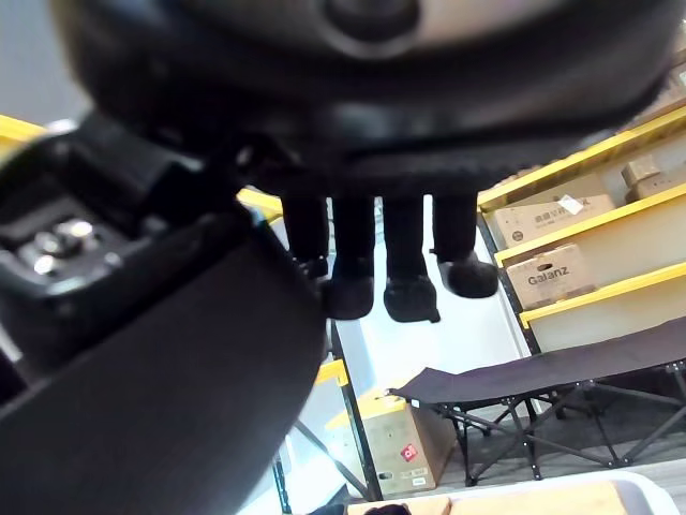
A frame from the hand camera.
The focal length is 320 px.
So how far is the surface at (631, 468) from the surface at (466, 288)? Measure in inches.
70.3

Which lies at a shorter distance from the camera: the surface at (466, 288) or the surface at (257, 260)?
surface at (257, 260)

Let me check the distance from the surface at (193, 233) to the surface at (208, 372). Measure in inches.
1.0

